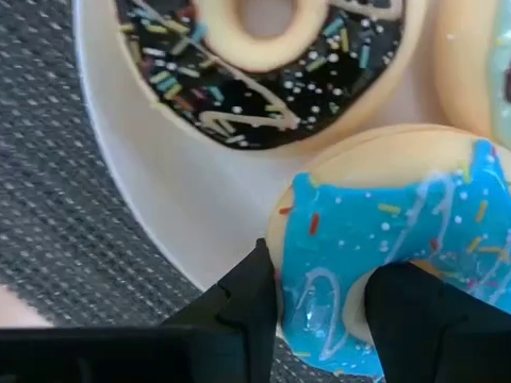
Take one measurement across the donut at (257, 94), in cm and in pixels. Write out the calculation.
Physical size ~ 6.6 cm
Edge pixels: (138, 75), (400, 75)
Size in pixels = 400 - 138 = 262 px
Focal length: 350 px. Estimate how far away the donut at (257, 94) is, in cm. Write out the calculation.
Distance from the camera = focal length * physical size / size in pixels = 350 * 6.6 / 262 = 8.8 cm
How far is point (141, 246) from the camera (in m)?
0.140
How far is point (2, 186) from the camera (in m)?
0.136
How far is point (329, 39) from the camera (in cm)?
8.0
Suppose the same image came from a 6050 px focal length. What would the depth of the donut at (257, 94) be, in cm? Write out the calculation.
Distance from the camera = focal length * physical size / size in pixels = 6050 * 6.6 / 262 = 152.4 cm
